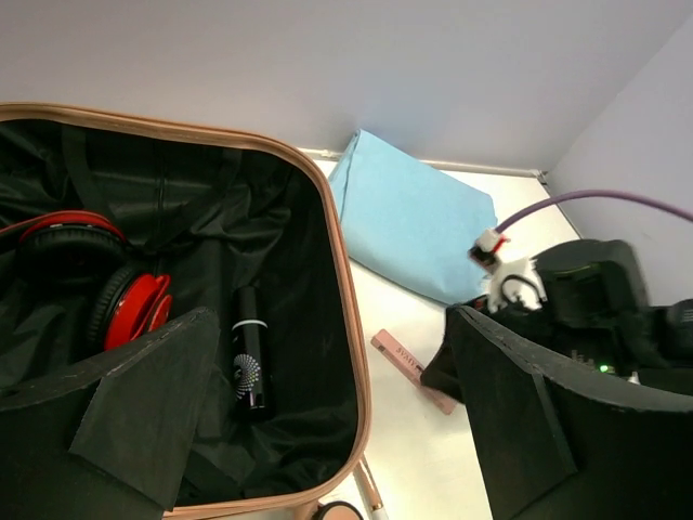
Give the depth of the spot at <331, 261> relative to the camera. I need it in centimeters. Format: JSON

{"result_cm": 46.2}

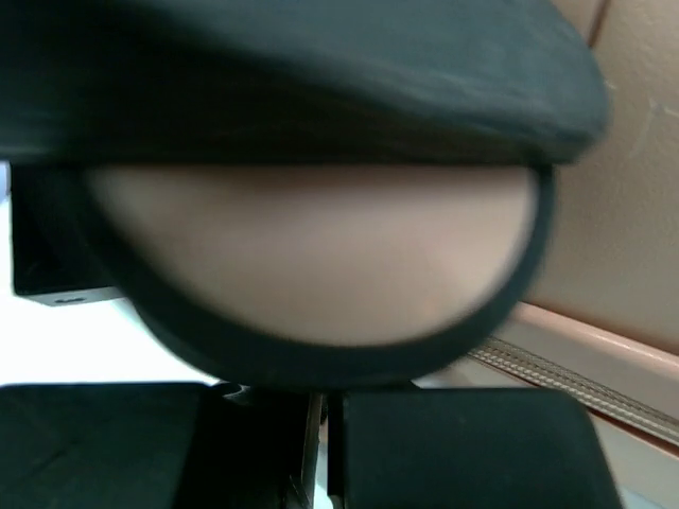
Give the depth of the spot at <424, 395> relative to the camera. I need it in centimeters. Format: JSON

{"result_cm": 3.6}

